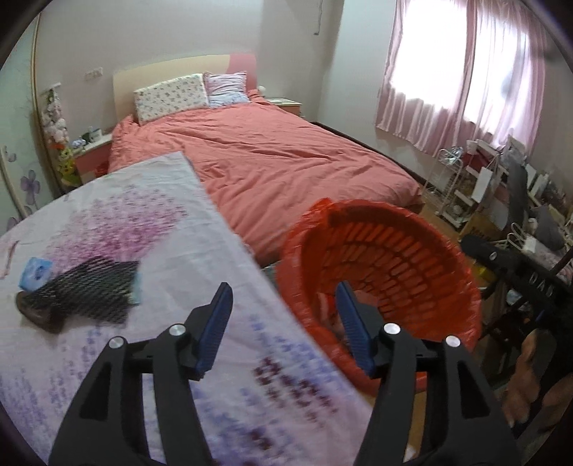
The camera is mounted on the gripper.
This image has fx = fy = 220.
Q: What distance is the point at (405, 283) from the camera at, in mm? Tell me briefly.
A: In this image, the depth of the point at (405, 283) is roughly 357 millimetres.
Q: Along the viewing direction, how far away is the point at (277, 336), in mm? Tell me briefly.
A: The point at (277, 336) has a depth from the camera of 161 millimetres.
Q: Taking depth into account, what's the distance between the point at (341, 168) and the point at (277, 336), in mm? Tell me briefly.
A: Between the point at (341, 168) and the point at (277, 336), the distance is 903 millimetres.
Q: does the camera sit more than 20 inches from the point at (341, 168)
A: yep
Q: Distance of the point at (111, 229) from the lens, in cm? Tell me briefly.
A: Along the camera's viewing axis, the point at (111, 229) is 22.4 centimetres out.
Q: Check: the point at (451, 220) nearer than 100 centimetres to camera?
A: nope
